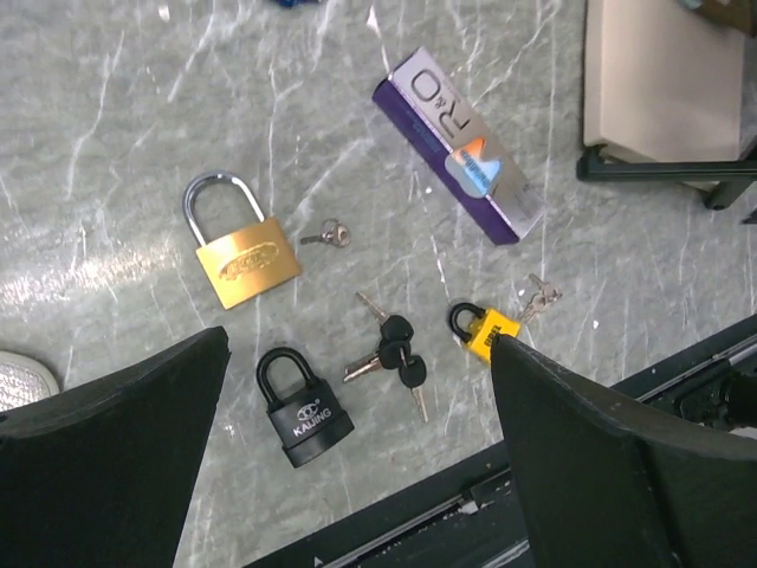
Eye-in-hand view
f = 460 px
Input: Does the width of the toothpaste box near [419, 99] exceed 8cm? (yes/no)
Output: No.
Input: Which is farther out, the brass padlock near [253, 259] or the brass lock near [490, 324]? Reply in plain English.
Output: The more distant is the brass lock.
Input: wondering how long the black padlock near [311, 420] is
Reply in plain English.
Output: Probably 8.8cm.
